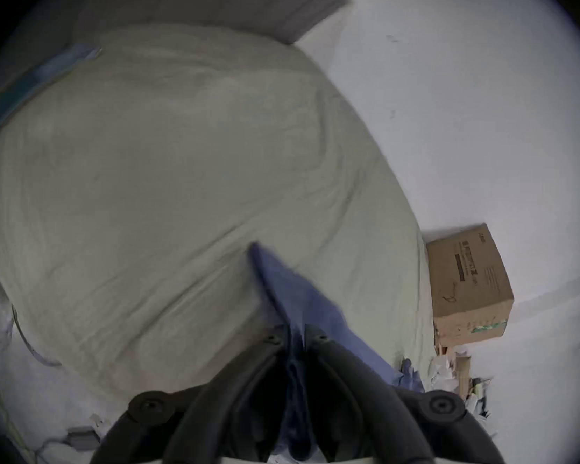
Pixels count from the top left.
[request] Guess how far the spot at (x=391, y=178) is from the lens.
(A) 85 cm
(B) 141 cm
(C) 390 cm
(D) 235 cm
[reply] (A)
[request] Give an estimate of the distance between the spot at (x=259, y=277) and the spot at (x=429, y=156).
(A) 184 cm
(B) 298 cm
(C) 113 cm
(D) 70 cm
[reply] (C)
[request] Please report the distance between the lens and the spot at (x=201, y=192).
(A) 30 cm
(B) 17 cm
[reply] (B)
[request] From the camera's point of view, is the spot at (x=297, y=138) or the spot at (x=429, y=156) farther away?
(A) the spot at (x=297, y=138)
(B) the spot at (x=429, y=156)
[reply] (B)
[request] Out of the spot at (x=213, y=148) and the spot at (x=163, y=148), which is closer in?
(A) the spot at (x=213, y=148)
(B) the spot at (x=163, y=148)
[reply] (B)
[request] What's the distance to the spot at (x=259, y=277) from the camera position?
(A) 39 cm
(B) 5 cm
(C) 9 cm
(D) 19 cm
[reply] (D)
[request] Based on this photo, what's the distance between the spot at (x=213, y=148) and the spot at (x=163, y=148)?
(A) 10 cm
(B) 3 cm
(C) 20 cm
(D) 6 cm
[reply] (D)
